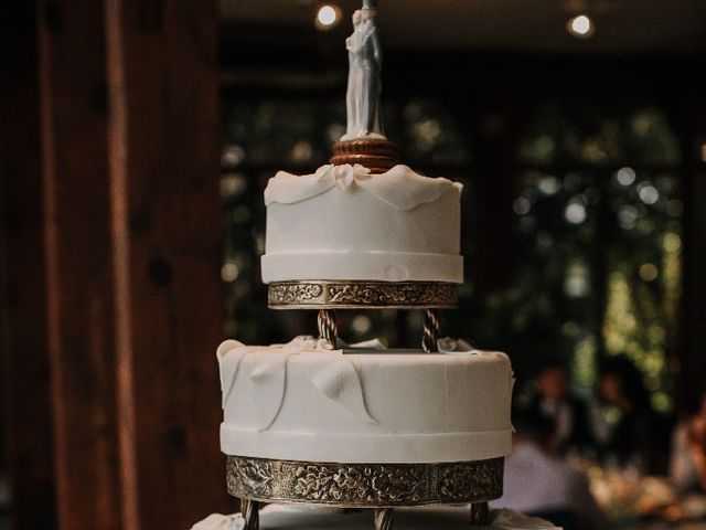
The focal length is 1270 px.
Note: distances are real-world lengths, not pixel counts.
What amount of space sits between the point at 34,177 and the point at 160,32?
3.89 metres

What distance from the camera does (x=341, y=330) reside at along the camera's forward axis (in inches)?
406

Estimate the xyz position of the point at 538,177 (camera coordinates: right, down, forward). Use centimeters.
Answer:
(157, -74, 1069)

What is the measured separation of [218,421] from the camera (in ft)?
12.1

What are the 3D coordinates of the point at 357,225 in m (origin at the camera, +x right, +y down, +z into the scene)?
(0.01, -0.09, 2.87)

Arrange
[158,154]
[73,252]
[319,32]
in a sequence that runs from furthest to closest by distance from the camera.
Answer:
[319,32] → [73,252] → [158,154]

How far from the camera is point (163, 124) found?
365 cm

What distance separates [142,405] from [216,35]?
1.10 metres

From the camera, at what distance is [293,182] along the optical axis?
9.69 feet

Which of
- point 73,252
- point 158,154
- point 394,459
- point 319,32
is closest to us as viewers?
point 394,459

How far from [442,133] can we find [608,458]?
4.01 meters

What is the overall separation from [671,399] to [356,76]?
28.2ft

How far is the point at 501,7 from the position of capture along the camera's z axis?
8852 mm

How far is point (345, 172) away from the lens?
9.43ft

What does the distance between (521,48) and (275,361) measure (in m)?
8.05

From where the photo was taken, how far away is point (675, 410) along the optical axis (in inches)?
429

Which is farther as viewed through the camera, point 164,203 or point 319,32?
point 319,32

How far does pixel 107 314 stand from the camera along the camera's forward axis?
5289mm

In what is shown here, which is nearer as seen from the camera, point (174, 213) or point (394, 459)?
point (394, 459)

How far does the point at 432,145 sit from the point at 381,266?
7.78 metres

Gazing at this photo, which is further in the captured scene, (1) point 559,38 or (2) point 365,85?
(1) point 559,38

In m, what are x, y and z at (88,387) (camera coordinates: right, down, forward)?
(-1.11, 0.51, 5.34)

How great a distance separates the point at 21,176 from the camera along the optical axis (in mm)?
7328
